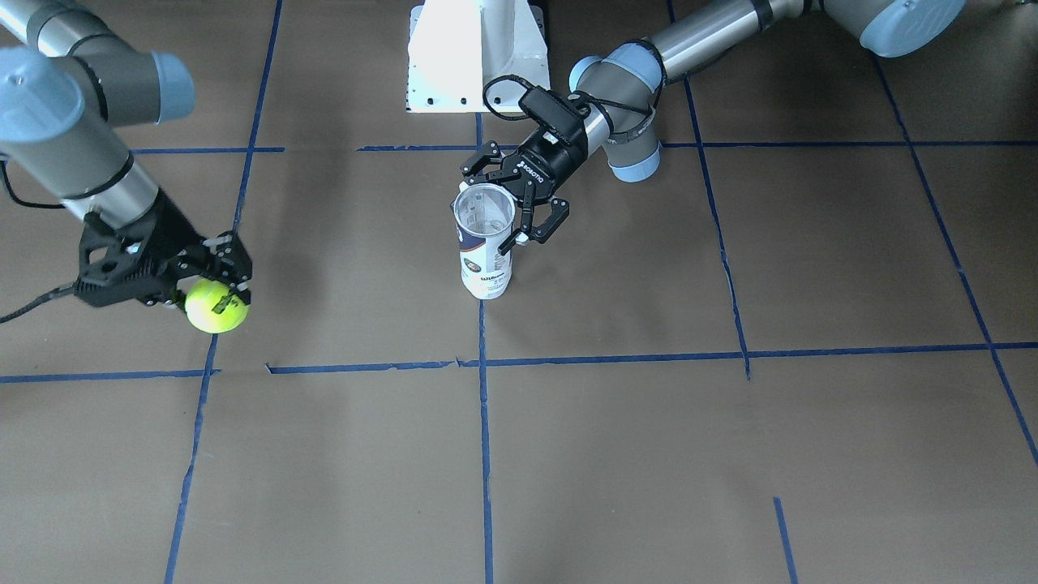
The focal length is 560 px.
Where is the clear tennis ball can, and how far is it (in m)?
(484, 213), 0.772 m
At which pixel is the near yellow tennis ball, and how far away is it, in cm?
(211, 306), 66.0 cm
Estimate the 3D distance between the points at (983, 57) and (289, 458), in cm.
150.1
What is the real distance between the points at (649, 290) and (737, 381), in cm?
18.9
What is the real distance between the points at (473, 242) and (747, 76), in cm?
72.5
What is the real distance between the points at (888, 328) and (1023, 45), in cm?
80.9
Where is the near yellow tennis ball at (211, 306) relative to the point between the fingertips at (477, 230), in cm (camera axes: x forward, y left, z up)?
-5.9, 30.9, -9.6
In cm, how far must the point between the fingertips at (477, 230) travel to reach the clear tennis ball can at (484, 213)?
6.2
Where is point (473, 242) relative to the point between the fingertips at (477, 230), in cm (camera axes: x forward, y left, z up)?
-1.1, 0.3, -1.6
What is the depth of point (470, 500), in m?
0.755
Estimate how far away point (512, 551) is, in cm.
72.7
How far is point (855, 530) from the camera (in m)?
0.761
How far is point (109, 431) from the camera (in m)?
0.774
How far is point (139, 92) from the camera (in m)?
0.588
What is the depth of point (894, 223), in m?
0.971
